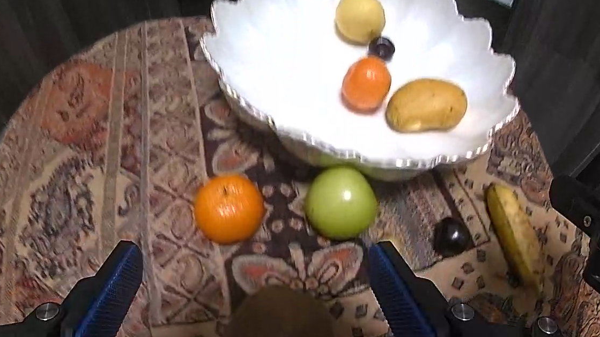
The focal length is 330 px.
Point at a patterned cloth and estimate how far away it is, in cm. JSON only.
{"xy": [87, 168], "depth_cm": 27.2}
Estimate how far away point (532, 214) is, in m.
0.21
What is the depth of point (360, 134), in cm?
26.7
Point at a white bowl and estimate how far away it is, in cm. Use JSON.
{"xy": [259, 61], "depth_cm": 30.1}
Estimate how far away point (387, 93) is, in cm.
26.4
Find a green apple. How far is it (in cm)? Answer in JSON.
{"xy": [340, 203], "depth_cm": 19.9}
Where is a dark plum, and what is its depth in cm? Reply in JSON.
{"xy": [452, 236], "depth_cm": 19.5}
